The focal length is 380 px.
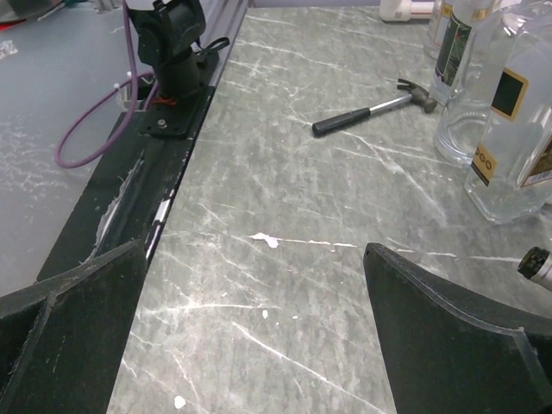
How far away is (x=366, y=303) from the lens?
0.362 metres

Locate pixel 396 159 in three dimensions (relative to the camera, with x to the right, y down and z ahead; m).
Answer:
(0.148, -0.059, 0.464)

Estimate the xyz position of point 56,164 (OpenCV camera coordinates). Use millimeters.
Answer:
(-300, -58, 501)

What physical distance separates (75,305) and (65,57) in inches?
28.18

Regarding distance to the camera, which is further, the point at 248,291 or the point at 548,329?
the point at 248,291

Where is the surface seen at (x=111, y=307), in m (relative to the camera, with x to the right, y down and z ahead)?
(-0.053, 0.032, 0.118)

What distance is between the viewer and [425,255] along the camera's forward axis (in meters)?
0.386

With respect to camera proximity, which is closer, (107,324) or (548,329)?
(548,329)

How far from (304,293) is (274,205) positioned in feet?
0.369

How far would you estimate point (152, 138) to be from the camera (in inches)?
20.30

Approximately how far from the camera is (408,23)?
0.637 m

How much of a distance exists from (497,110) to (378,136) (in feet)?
0.534

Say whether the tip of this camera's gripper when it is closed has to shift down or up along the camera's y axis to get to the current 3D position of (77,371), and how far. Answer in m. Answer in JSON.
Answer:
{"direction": "down", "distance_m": 0.026}

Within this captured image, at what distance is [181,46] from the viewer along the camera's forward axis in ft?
1.553

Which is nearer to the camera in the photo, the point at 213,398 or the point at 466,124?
the point at 213,398

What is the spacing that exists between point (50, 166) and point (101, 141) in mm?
74

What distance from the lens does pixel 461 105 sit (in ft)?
1.489

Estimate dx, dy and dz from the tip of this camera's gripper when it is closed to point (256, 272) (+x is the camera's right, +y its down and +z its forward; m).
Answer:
(-0.011, 0.050, 0.240)

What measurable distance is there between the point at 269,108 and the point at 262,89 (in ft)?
0.151

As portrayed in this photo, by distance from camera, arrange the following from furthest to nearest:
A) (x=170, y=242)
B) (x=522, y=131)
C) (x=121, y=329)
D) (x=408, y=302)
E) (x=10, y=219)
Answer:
(x=10, y=219) > (x=170, y=242) > (x=522, y=131) > (x=121, y=329) > (x=408, y=302)

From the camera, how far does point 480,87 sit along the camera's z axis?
1.408ft

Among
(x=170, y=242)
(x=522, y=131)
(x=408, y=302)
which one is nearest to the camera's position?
(x=408, y=302)

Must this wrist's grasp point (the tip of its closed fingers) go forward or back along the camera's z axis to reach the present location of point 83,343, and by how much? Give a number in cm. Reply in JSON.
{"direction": "back", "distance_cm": 4.9}

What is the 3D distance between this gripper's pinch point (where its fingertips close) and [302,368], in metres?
0.223

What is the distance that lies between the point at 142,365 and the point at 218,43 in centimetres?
50.8

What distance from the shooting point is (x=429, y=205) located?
421 mm

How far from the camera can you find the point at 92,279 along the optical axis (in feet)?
0.348
